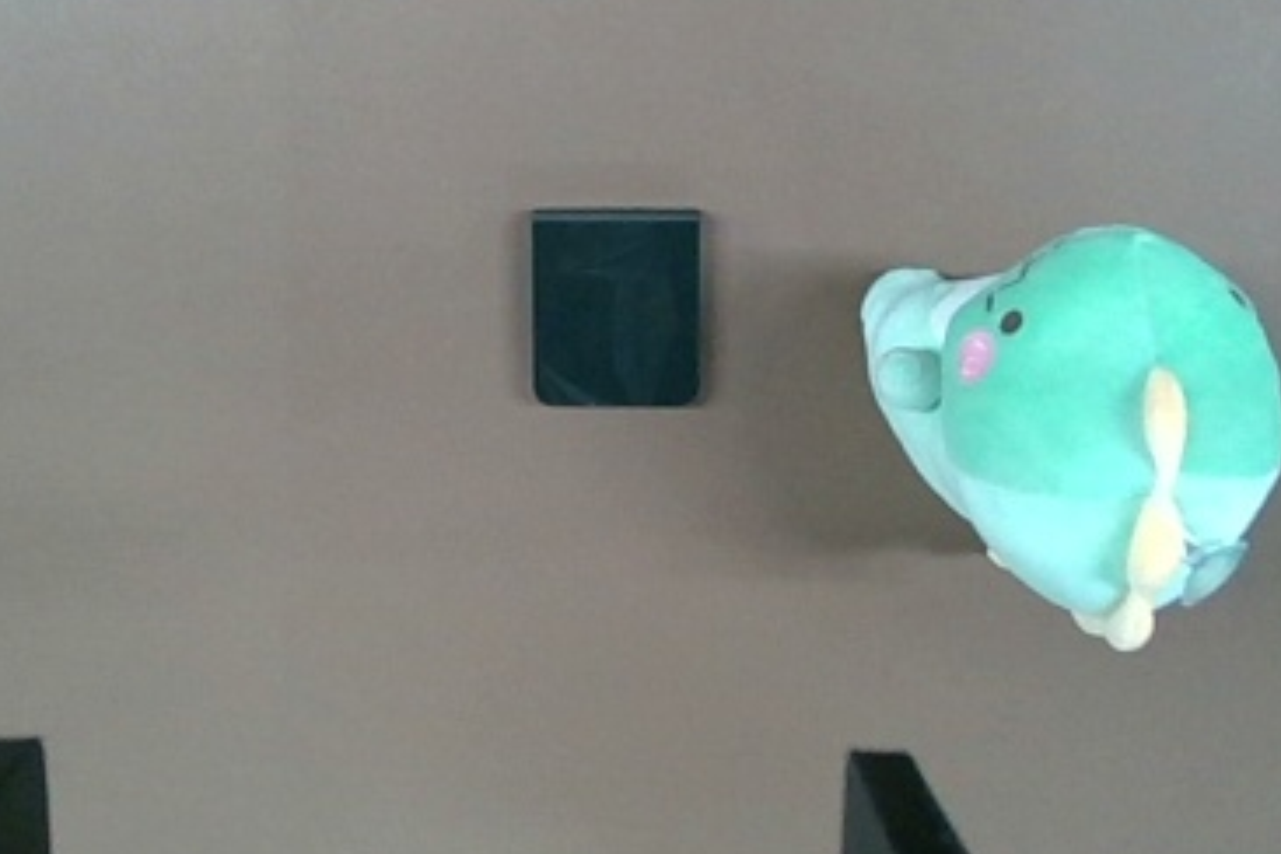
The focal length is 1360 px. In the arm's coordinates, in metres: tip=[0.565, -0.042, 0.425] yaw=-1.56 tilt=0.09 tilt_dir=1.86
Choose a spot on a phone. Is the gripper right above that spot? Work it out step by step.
Phone: at (617, 309)
Going straight down, the gripper lands at: (594, 291)
Gap right in the image ≈ 0.010 m
Gap up in the image ≈ -0.008 m
Image right, in the arm's axes = (cos(yaw), sin(yaw)) = (cos(-1.56), sin(-1.56)) = (0.011, -1.000)
Image up, in the arm's axes = (-sin(yaw), cos(yaw)) = (1.000, 0.011)
Move = gap right · image right + gap up · image up = 0.010 · (0.011, -1.000) + (-0.008) · (1.000, 0.011) = (-0.008, -0.010) m
Target = tip + move = (0.565, -0.042) + (-0.008, -0.010) = (0.557, -0.052) m
Length of the move = √((-0.008)² + (-0.010)²) = 0.013 m
Lined up (within 0.02 m)? 0.013 < 0.02, so yes
